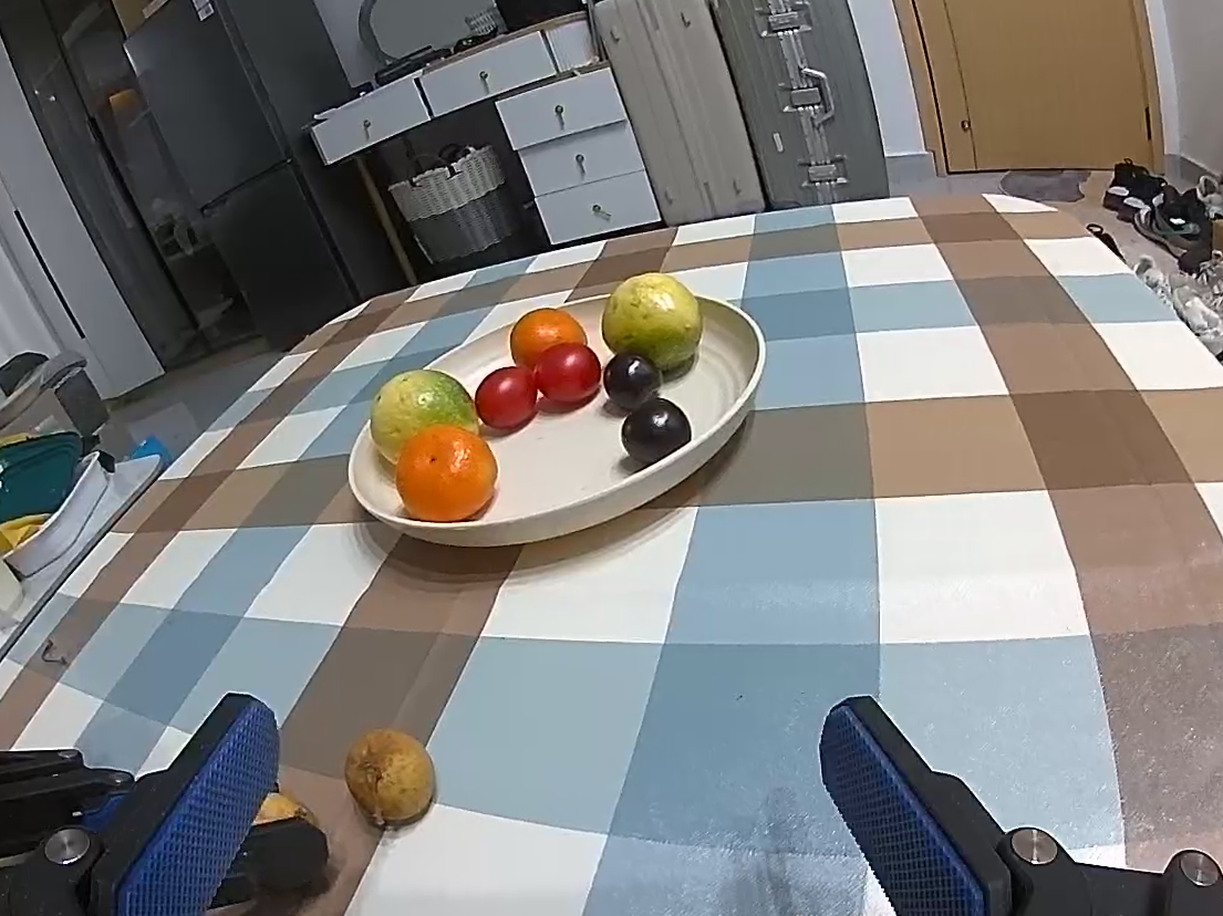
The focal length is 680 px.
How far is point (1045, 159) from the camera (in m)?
1.544
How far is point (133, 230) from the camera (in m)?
2.185
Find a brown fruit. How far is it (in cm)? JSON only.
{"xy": [392, 782], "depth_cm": 15.6}
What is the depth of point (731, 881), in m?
0.126
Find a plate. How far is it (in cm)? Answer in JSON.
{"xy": [563, 467], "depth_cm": 26.7}
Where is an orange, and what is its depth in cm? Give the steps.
Position in the image: (447, 472)
Endpoints: (395, 473), (496, 473)
Size in the image = 496 − 395 = 101 px
Actual size ≈ 3.8 cm
Distance = focal length × actual size ÷ size in the image = 680 × 3.8 ÷ 101 = 25.6 cm
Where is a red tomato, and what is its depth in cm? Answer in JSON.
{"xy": [508, 393], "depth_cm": 29.4}
